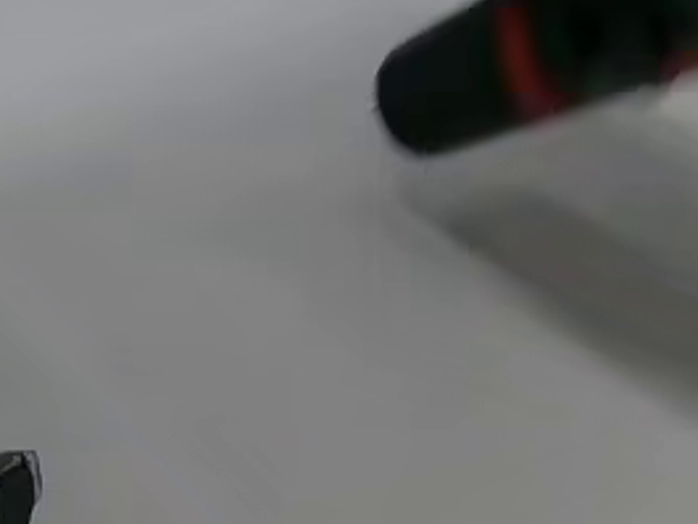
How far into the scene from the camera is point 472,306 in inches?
10.82

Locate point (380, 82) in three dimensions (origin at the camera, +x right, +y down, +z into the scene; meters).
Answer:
(0.008, -0.046, 0.276)

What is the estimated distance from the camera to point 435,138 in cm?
26.6

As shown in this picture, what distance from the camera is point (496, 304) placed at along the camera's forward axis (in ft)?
0.902

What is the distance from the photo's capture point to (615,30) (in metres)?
0.208

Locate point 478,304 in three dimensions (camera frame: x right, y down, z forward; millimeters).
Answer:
(33, 11, 276)

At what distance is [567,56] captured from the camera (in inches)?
8.61

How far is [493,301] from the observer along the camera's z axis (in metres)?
0.276

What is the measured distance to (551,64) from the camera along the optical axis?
8.74 inches

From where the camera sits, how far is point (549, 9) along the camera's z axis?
216 millimetres

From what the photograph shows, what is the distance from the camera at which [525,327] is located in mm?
267
